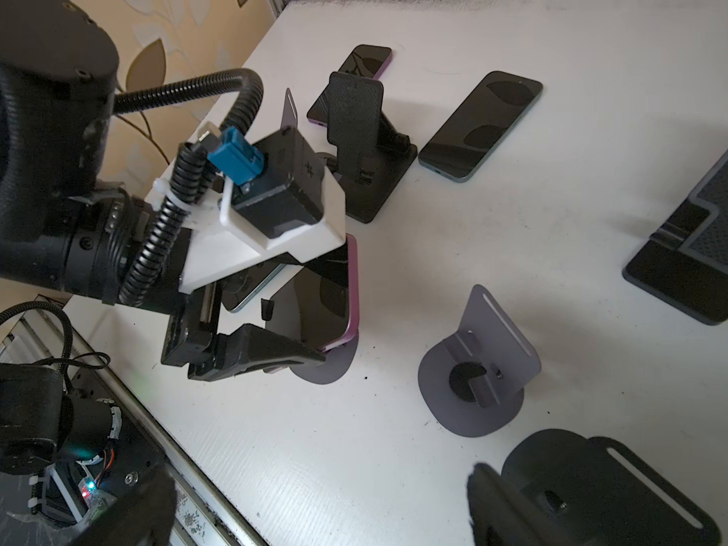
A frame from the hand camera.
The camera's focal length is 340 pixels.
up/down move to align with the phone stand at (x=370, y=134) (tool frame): Up 69 mm.
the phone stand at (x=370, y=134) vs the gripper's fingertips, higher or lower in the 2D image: Higher.
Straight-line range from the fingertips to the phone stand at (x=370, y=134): 330 mm.
